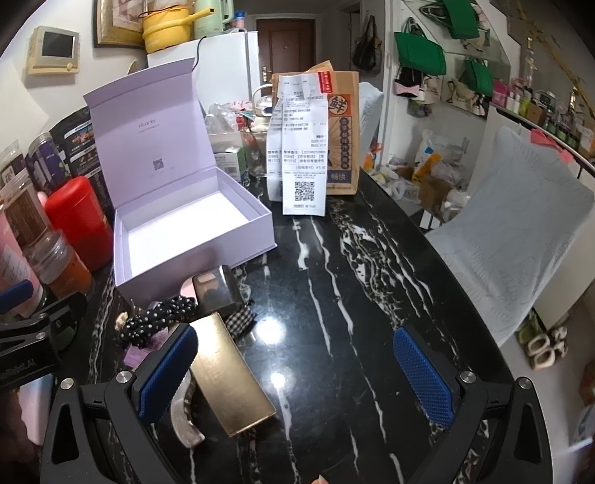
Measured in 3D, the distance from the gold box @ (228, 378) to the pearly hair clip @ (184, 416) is 6.5 centimetres.
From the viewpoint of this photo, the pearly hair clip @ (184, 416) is 14.9 centimetres away.
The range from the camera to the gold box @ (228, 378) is 15.8 centimetres.
